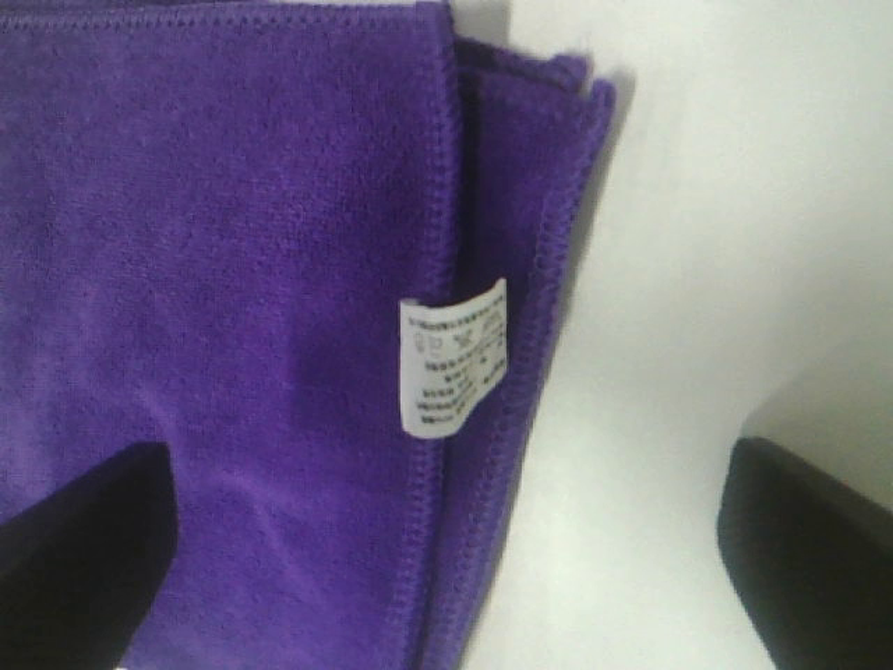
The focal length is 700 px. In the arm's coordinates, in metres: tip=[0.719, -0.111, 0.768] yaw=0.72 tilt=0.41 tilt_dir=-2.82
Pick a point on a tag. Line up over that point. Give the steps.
Tag: at (454, 360)
Going straight down, the gripper lands at: (495, 434)
Error right in the picture ~ -0.003 m
Error up in the picture ~ 0.021 m
Picture right, in the arm's axes = (cos(yaw), sin(yaw)) = (cos(0.72), sin(0.72)) = (0.752, 0.659)
Picture up, in the arm's axes = (-sin(yaw), cos(yaw)) = (-0.659, 0.752)
Move = error right * picture right + error up * picture up = -0.003 * (0.752, 0.659) + 0.021 * (-0.659, 0.752) = (-0.016, 0.014) m
Target = tip + move = (0.719, -0.111) + (-0.016, 0.014) = (0.703, -0.097) m
Length of the move = sqrt((-0.016)**2 + 0.014**2) = 0.021 m
Lined up before moving (within 0.02 m)? 0.021 >= 0.02, so no
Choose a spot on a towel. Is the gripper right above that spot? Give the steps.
Towel: at (222, 320)
Going straight down, the gripper lands at: (495, 434)
Error right in the picture ~ -0.066 m
Error up in the picture ~ 0.019 m
Picture right, in the arm's axes = (cos(yaw), sin(yaw)) = (cos(0.72), sin(0.72)) = (0.752, 0.659)
Picture up, in the arm's axes = (-sin(yaw), cos(yaw)) = (-0.659, 0.752)
Move = error right * picture right + error up * picture up = -0.066 * (0.752, 0.659) + 0.019 * (-0.659, 0.752) = (-0.062, -0.029) m
Target = tip + move = (0.719, -0.111) + (-0.062, -0.029) = (0.657, -0.140) m
Length of the move = sqrt((-0.062)**2 + (-0.029)**2) = 0.068 m
Lined up (within 0.02 m)? 0.068 >= 0.02, so no
